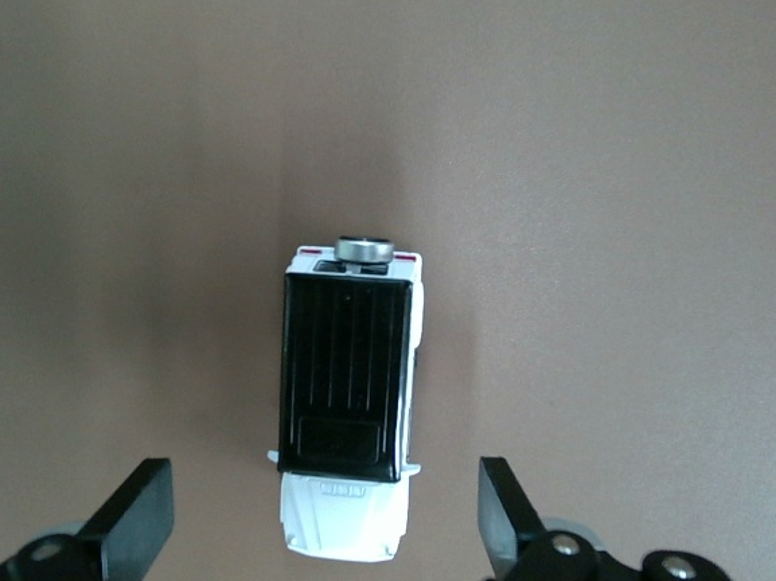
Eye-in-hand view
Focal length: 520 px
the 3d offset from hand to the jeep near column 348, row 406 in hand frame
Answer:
0.7 centimeters to the right, 1.6 centimeters up and 1.1 centimeters forward
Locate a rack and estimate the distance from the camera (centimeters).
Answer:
not found
